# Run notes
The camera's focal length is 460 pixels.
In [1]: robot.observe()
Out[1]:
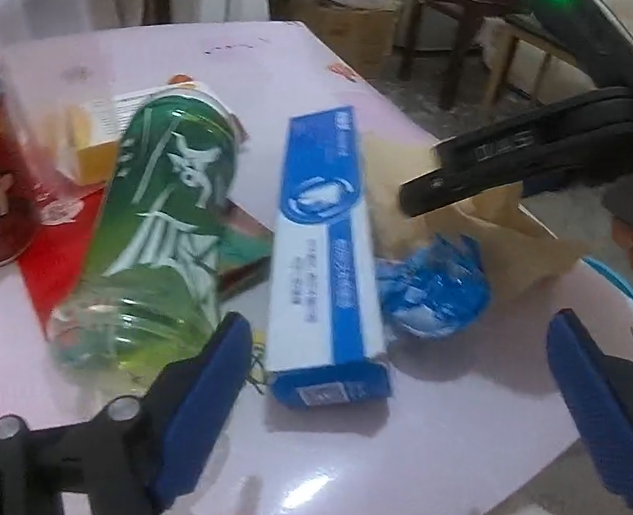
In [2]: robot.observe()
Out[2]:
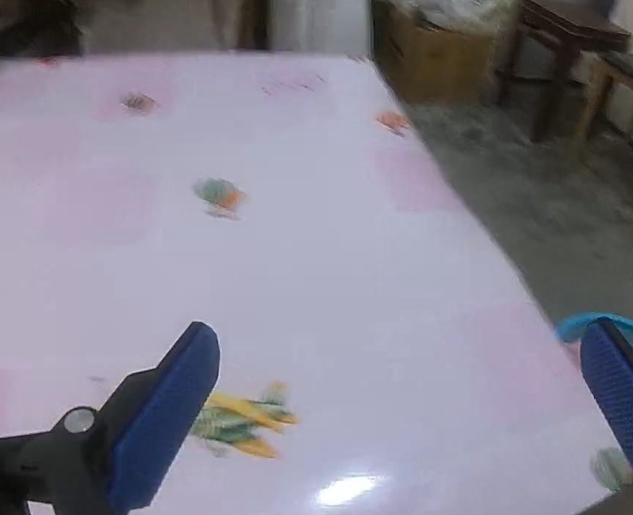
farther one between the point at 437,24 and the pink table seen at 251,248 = the point at 437,24
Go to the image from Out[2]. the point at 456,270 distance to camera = 31.5 cm
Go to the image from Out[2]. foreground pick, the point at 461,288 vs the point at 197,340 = the point at 197,340
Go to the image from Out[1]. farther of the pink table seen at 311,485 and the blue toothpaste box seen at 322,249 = the blue toothpaste box
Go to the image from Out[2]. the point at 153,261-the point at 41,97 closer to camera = the point at 153,261
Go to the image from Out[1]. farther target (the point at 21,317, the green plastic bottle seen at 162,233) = the point at 21,317
